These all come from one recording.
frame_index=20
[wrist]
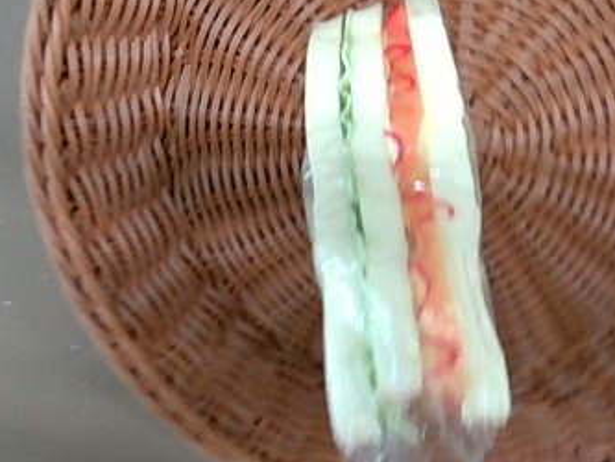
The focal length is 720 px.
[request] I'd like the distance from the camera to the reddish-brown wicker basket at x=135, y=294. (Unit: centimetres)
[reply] 27.8
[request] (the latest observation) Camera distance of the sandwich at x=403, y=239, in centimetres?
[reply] 20.2
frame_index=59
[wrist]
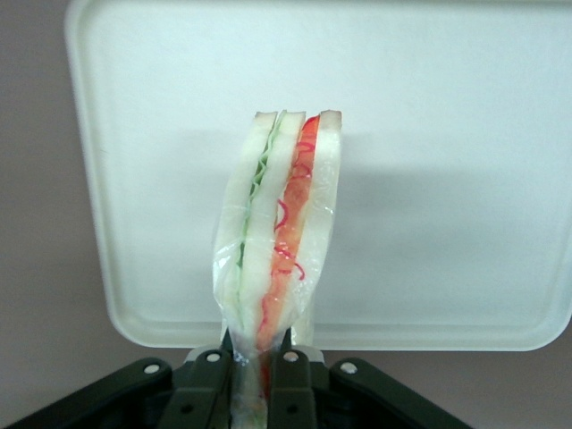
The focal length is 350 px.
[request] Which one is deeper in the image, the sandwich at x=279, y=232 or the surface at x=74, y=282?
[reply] surface at x=74, y=282
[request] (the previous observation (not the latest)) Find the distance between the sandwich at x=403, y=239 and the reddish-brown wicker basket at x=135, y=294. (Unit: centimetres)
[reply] 12.2
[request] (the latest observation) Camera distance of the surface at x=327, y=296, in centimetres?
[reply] 28.8
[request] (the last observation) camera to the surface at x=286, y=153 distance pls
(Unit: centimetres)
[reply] 15.4
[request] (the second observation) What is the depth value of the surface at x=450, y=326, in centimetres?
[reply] 29.7
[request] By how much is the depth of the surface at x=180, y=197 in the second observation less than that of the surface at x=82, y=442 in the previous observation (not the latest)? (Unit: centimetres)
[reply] 8.4
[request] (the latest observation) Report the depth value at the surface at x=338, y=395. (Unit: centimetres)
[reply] 10.5
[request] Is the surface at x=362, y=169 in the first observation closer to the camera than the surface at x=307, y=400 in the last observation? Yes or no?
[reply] no
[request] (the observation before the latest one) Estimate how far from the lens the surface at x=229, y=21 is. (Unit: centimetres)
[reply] 27.9
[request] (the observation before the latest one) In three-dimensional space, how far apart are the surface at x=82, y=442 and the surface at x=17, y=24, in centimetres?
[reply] 19.2
